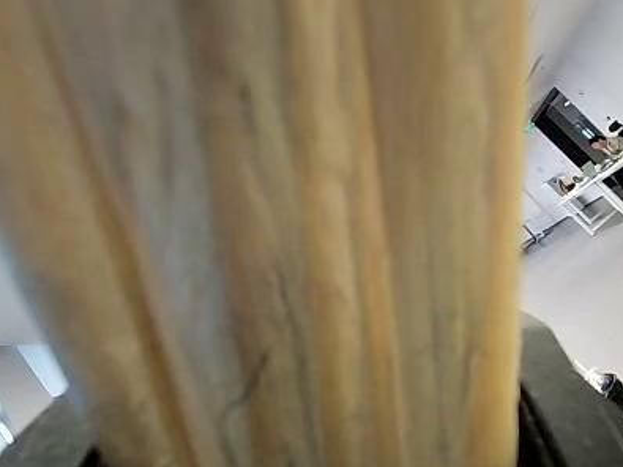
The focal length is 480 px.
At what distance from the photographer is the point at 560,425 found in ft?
0.179

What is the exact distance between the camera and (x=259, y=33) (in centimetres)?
4.1

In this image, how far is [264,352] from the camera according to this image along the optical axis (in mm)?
50

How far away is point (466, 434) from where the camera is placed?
5.2 cm

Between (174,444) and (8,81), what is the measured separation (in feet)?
0.130

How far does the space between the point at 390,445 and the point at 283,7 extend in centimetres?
4.5

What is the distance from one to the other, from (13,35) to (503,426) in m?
0.061

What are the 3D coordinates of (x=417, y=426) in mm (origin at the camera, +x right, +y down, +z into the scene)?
(12, 22, 52)

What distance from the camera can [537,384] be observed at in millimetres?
60

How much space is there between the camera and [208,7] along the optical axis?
0.041 meters

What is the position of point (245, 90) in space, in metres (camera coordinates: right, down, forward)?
(-0.006, -0.012, 0.042)

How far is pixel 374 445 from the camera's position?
2.06 inches

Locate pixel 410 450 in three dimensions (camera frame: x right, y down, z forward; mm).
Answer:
(11, 25, 52)

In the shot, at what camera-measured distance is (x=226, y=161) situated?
0.044 m

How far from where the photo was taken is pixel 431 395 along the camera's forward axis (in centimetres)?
5.1
